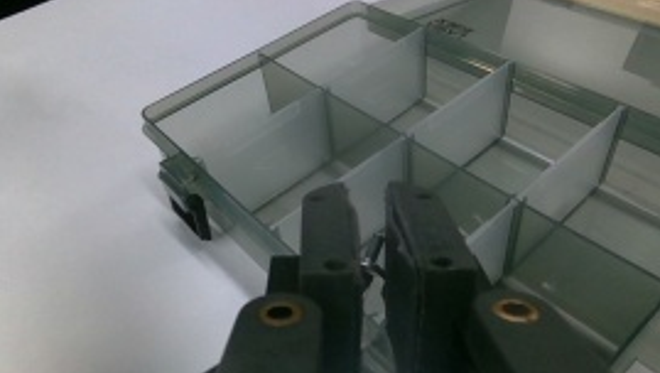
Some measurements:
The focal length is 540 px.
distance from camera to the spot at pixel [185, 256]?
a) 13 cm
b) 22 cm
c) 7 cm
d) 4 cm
b

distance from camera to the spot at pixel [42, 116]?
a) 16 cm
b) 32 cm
b

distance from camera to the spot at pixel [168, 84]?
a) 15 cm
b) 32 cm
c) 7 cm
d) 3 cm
b

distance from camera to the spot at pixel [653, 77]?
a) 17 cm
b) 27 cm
b

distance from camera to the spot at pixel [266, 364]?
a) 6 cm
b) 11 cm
a

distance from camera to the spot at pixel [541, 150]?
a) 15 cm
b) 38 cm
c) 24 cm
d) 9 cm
c

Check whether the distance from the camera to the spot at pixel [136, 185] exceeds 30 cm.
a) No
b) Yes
a

